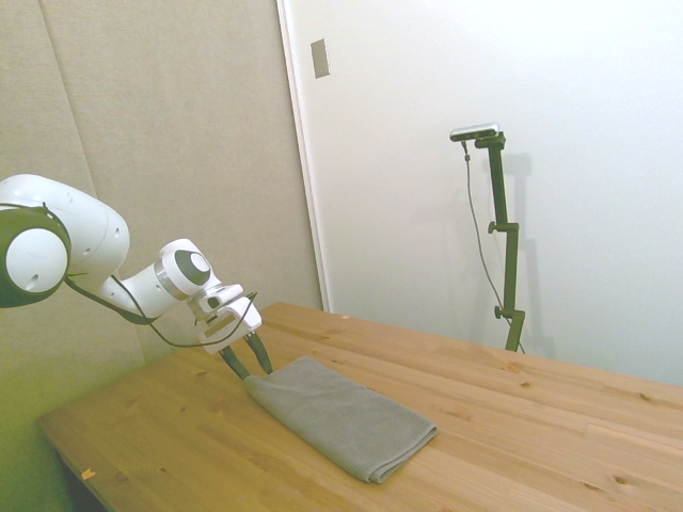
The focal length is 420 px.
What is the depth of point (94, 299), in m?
0.720
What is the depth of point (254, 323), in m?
0.870
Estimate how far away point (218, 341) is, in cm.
94.5
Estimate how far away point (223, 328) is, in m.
0.917
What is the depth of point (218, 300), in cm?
86.9
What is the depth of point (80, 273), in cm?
62.6
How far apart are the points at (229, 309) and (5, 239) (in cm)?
48.4
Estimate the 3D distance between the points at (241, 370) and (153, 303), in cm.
26.4
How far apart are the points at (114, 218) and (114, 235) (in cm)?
2.7
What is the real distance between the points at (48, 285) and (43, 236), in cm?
5.5
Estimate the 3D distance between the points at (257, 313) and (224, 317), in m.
0.078
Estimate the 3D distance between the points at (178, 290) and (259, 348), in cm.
21.2
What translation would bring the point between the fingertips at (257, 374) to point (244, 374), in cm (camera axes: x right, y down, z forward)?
-3.4, 0.6, 2.3
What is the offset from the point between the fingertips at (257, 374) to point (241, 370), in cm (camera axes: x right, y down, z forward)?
-4.1, -0.3, 2.2
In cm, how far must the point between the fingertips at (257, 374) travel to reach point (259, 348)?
7.6
